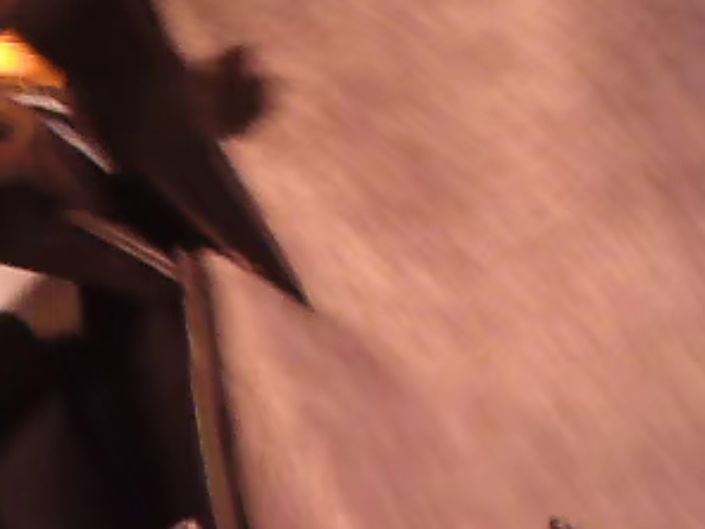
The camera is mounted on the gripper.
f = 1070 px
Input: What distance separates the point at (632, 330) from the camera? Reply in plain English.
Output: The camera sees the point at (632, 330) at a depth of 21.0 centimeters.
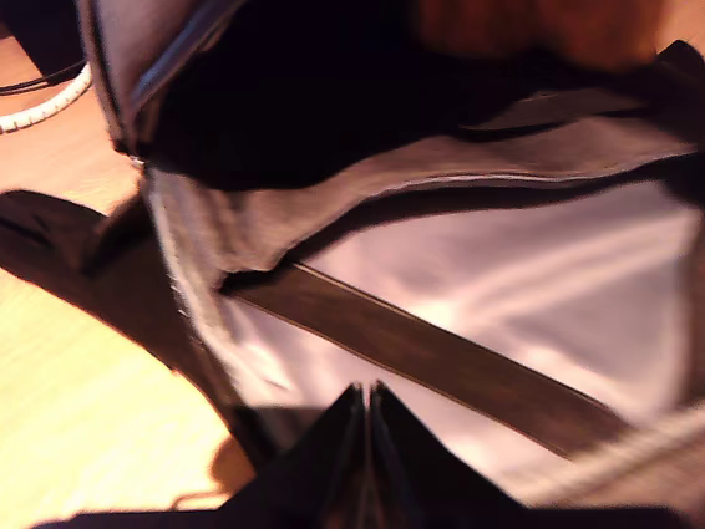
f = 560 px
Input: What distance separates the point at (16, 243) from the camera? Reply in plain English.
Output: The camera sees the point at (16, 243) at a depth of 39.8 centimeters.
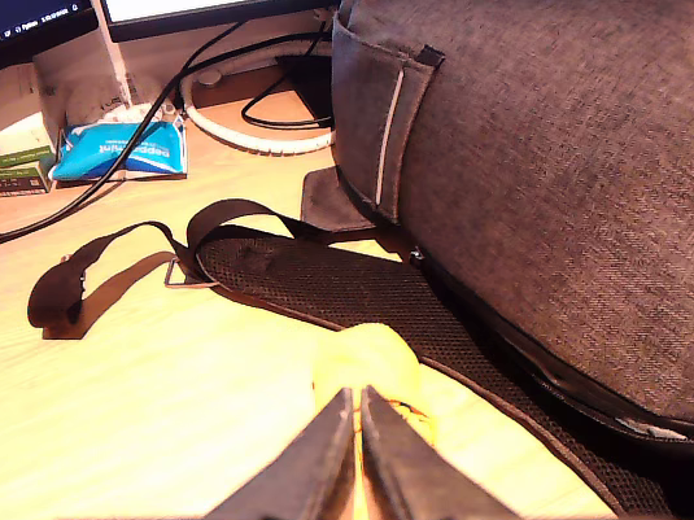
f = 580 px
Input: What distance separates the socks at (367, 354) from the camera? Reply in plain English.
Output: The camera sees the socks at (367, 354) at a depth of 35.0 centimeters.
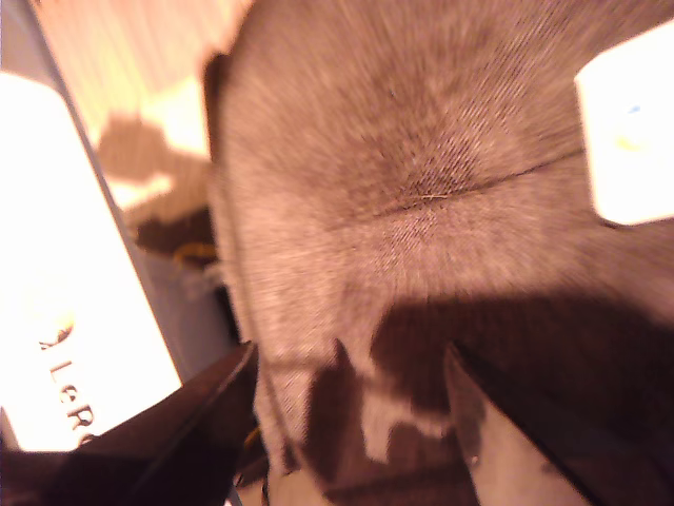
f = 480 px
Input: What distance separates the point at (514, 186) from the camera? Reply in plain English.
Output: The camera sees the point at (514, 186) at a depth of 15.4 centimeters.
